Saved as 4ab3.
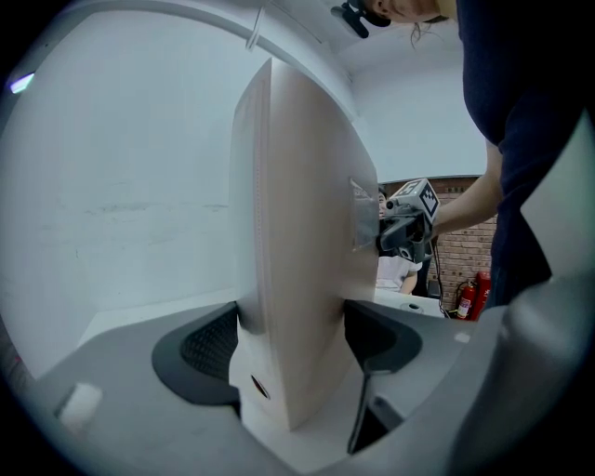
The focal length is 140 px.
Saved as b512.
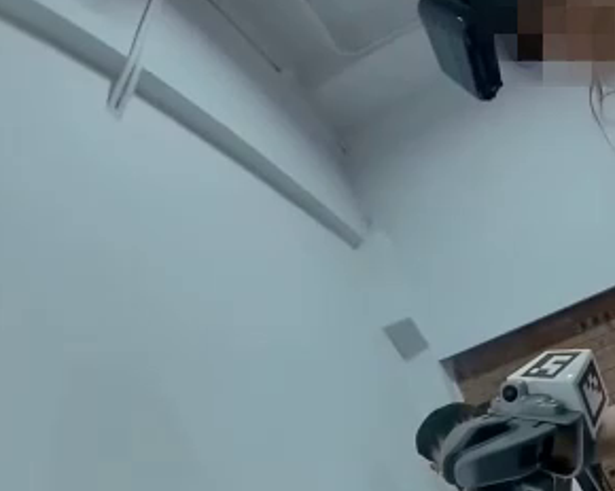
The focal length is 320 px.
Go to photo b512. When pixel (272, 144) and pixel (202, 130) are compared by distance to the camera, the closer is pixel (202, 130).
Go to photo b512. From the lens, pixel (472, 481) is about 17.3 cm away.
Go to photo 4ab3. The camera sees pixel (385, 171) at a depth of 128.7 cm.
